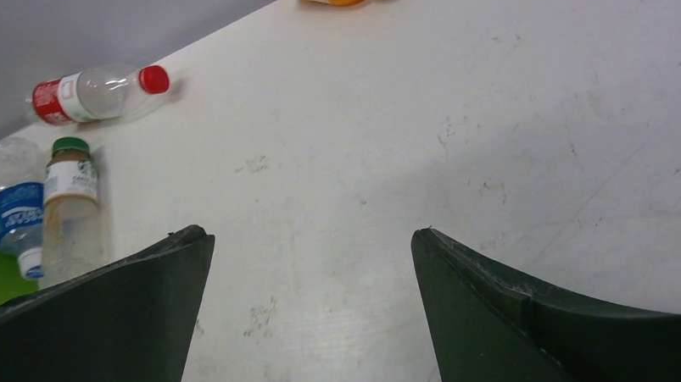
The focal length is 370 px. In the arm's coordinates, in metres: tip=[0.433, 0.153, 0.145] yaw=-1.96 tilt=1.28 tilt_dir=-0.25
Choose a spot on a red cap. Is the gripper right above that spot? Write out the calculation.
Red cap: at (153, 74)
Spot straight below the gripper: (395, 279)
Offset right in the picture ≈ -0.249 m
Offset up in the picture ≈ 0.235 m
Picture right, in the arm's axes = (cos(yaw), sin(yaw)) = (cos(-1.96), sin(-1.96)) = (-0.379, -0.925)
Picture up, in the arm's axes = (-sin(yaw), cos(yaw)) = (0.925, -0.379)
Move = offset right × picture right + offset up × picture up = -0.249 × (-0.379, -0.925) + 0.235 × (0.925, -0.379) = (0.312, 0.141) m
Target = tip + move = (0.433, 0.153) + (0.312, 0.141) = (0.745, 0.294) m
Length of the move = √(0.312² + 0.141²) = 0.342 m
Lined up (within 0.02 m)? 0.342 ≥ 0.02, so no
